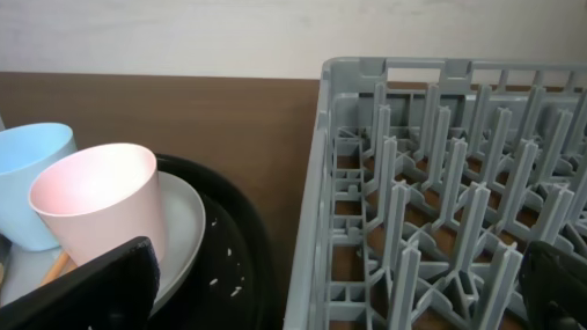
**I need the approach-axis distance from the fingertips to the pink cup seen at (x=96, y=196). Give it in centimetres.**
16.1 centimetres

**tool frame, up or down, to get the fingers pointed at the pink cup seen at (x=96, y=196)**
down

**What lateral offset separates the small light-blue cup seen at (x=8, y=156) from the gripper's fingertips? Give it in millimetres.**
265 millimetres to the left

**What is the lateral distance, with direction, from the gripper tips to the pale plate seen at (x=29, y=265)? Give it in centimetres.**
23.5 centimetres to the left

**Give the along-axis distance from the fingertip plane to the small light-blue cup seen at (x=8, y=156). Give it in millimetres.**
189 millimetres

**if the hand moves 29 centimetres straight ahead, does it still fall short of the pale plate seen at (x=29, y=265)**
no

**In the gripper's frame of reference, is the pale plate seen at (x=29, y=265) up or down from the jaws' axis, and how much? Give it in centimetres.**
14.9 centimetres down

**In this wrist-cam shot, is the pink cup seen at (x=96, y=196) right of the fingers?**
no

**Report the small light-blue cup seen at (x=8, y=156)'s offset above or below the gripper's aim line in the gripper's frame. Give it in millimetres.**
81 millimetres down

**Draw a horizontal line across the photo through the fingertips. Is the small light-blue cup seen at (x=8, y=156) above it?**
yes

